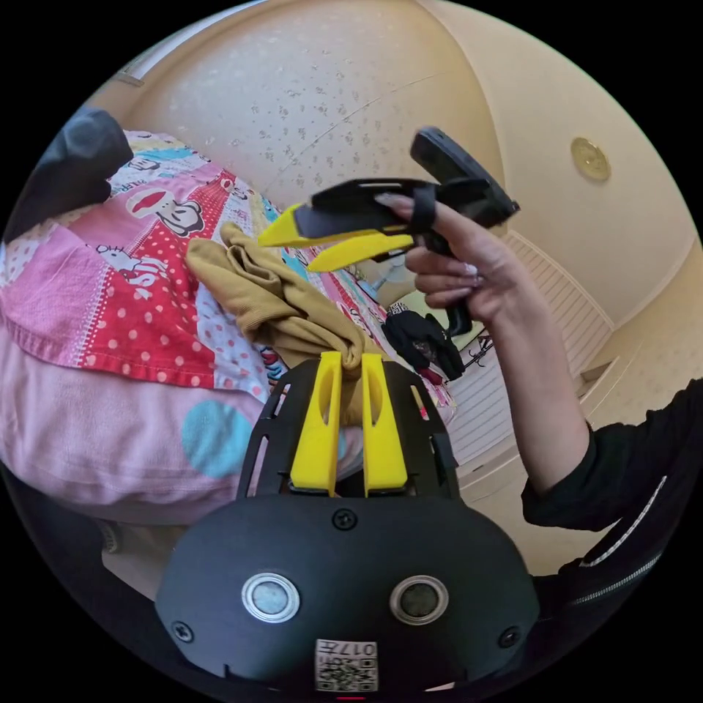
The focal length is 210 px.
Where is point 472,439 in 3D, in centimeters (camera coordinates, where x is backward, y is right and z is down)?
(-239.3, 158.4, 105.3)

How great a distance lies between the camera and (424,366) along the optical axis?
1165mm

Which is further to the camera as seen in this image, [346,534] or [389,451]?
[389,451]

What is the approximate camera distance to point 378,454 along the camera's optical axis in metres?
0.071

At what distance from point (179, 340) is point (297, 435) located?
0.513ft

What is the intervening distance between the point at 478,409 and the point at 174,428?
9.722 feet

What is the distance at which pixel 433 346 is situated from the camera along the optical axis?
107.6 centimetres

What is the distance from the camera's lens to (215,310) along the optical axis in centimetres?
23.3

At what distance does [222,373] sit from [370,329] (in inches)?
31.45

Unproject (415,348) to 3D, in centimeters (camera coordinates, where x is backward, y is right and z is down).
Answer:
(-107.6, 32.7, -6.3)

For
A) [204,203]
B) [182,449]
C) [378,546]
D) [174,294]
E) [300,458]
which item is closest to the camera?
[378,546]

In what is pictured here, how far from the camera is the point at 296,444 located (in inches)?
2.84

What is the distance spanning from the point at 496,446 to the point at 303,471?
3.008m

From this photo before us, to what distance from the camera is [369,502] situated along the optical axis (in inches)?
1.96

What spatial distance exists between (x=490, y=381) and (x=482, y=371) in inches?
6.59

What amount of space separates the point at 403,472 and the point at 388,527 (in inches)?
0.90

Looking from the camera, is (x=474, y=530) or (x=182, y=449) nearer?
(x=474, y=530)

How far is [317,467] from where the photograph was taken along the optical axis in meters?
0.066

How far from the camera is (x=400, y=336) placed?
3.565 ft

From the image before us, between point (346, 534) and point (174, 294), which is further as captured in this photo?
point (174, 294)

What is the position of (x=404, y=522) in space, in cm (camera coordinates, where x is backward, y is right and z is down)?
(-4.5, 1.4, 4.4)

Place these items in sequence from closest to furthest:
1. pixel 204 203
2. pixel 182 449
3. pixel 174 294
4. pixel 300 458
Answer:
pixel 300 458 < pixel 182 449 < pixel 174 294 < pixel 204 203

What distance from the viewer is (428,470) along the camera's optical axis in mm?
65
